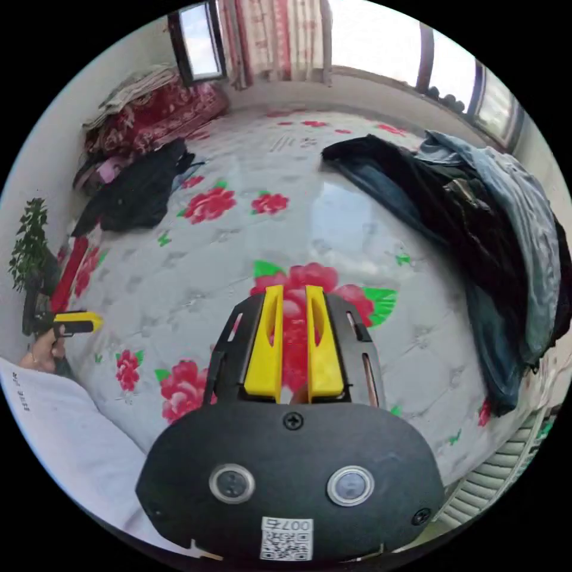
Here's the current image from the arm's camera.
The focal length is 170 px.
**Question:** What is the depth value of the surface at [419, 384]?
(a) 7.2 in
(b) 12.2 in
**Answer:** (a) 7.2 in

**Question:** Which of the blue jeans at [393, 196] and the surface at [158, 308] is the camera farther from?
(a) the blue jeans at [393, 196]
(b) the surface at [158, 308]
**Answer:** (a) the blue jeans at [393, 196]

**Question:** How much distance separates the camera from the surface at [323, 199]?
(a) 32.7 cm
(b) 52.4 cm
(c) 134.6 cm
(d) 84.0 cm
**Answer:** (a) 32.7 cm

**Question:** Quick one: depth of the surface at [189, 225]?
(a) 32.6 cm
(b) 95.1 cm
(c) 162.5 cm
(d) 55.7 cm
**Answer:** (a) 32.6 cm

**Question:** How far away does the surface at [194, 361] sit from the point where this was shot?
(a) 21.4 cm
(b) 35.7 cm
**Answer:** (a) 21.4 cm

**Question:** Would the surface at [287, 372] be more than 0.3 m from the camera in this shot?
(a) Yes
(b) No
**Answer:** (b) No

